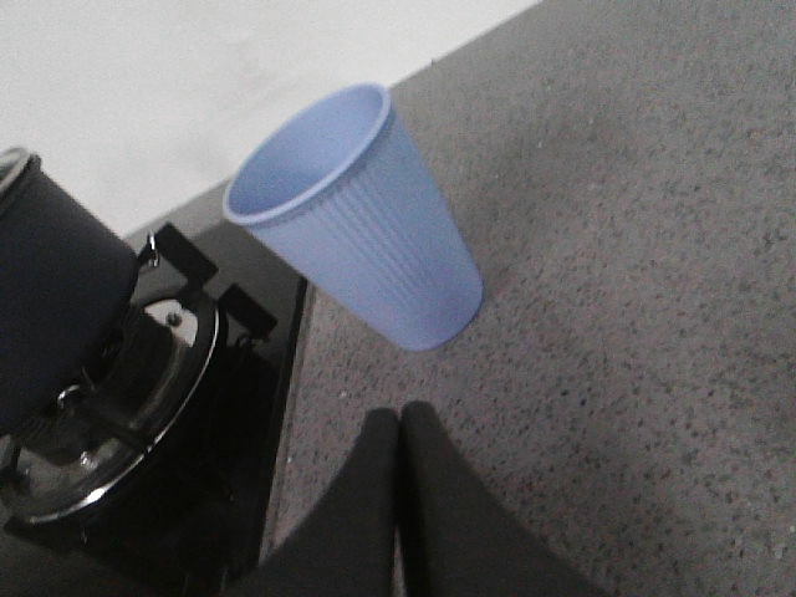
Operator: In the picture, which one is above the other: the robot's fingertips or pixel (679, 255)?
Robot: pixel (679, 255)
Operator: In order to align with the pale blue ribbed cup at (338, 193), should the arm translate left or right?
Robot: left
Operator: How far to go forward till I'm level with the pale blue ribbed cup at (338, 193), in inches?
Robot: approximately 4.7 inches
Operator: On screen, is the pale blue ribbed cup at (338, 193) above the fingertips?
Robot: yes
